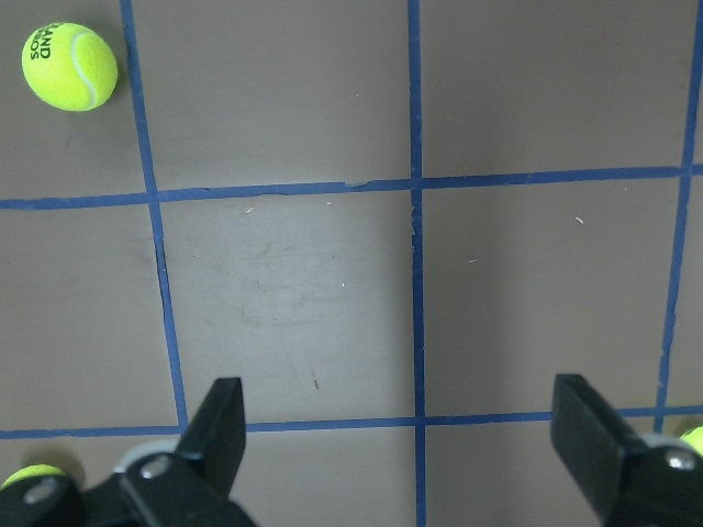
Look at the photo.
**Question:** In the actual world, the spot at (494, 234) is how far from the spot at (14, 74)? Round it. Use a full sentence.
**Answer:** From the spot at (494, 234) to the spot at (14, 74) it is 44 cm.

**Question:** How far does the spot at (494, 234) lie from the point of view of this shot? Round it. Use a full sentence.
**Answer:** Measured from the camera, the spot at (494, 234) is 47 cm away.

**Question:** Is the separation between the spot at (501, 36) and the camera under 30 cm? Write 1 for yes and 0 for no.
**Answer:** 0

**Question:** What's the length of the vector from the spot at (501, 36) to the spot at (529, 441)? Round it. Use a full sentence.
**Answer:** Taking depth into account, the spot at (501, 36) and the spot at (529, 441) are 39 cm apart.

**Question:** Looking at this photo, what's the depth of the spot at (417, 47)? Round it. Use a full sentence.
**Answer:** From the lens, the spot at (417, 47) is about 43 cm away.

**Question:** depth from camera for the spot at (14, 74)
Round it. Use a full sentence.
**Answer:** Looking through the camera, the spot at (14, 74) is about 44 cm away.

**Question:** Estimate how far from the lens the spot at (529, 441) is. Round it. Use a full sentence.
**Answer:** From the lens, the spot at (529, 441) is about 52 cm away.

**Question:** i need the depth for the spot at (542, 345)
Round it. Use a full sentence.
**Answer:** Looking through the camera, the spot at (542, 345) is about 50 cm away.

